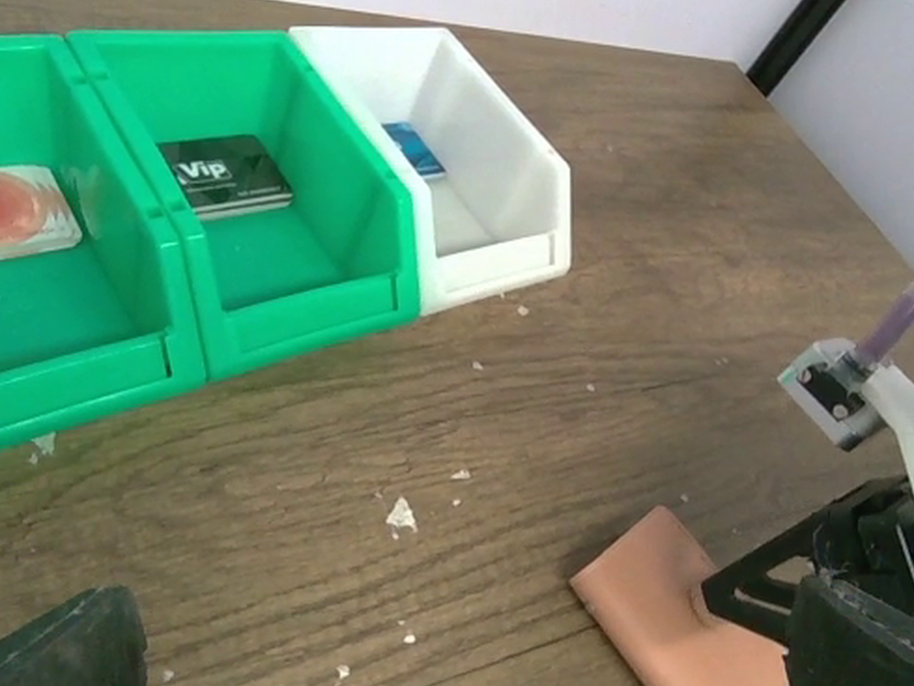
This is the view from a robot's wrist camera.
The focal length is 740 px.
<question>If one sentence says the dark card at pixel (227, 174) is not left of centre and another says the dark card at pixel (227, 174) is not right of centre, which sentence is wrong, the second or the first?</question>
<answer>the first</answer>
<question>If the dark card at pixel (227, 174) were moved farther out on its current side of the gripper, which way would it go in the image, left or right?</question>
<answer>left</answer>
